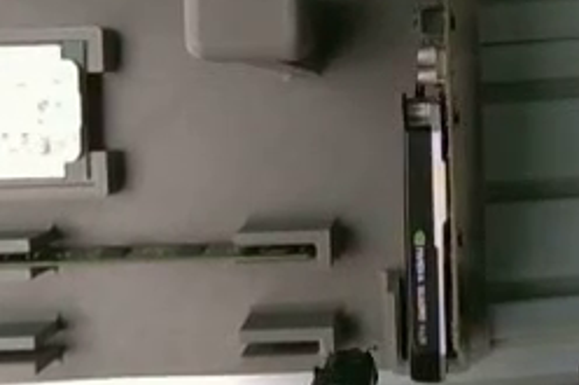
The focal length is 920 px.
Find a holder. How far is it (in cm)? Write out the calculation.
Position in the image: (243, 3)
Endpoints: (183, 2), (307, 2)
Size in the image = 307 − 183 = 124 px
Real size ≈ 3.0 cm
Distance from the camera = focal length × real size / size in the image = 920 × 3.0 / 124 = 22.3 cm
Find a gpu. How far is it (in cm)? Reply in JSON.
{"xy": [428, 169], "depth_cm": 28.5}
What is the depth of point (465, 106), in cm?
36.2
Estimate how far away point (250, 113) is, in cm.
36.1
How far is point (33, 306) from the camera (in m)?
0.360
